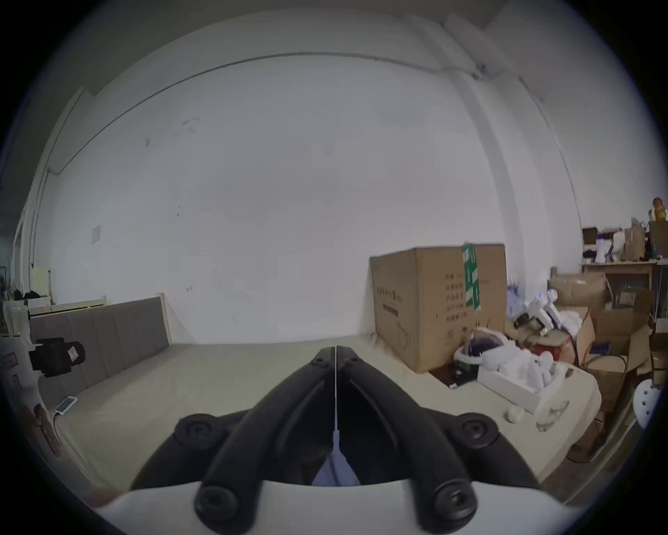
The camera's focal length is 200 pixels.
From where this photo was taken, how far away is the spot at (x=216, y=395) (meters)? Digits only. 0.56
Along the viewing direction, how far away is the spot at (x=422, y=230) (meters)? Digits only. 1.34
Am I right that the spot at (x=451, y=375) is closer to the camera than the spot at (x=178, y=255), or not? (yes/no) Yes
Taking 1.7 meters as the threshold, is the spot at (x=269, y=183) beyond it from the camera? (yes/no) No
